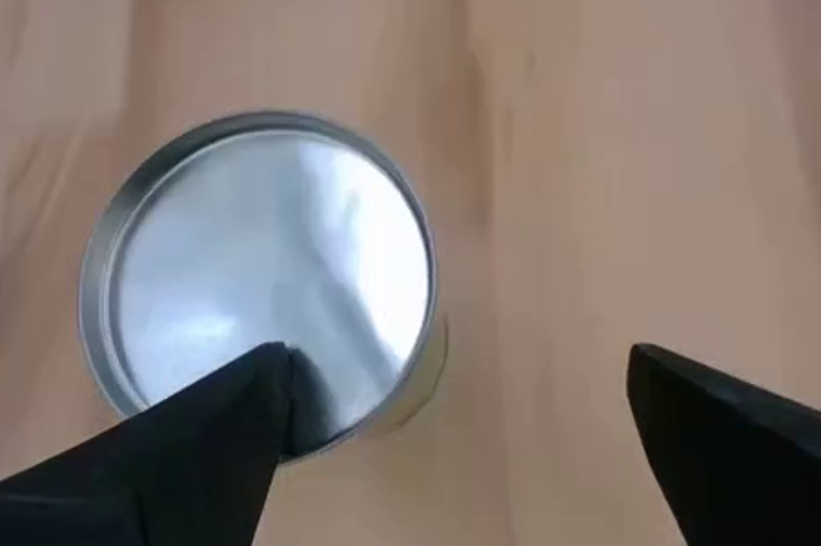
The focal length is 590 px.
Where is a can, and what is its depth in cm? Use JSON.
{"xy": [259, 244], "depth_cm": 11.6}
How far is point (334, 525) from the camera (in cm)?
17.6
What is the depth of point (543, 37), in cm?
20.2
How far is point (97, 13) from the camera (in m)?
0.212
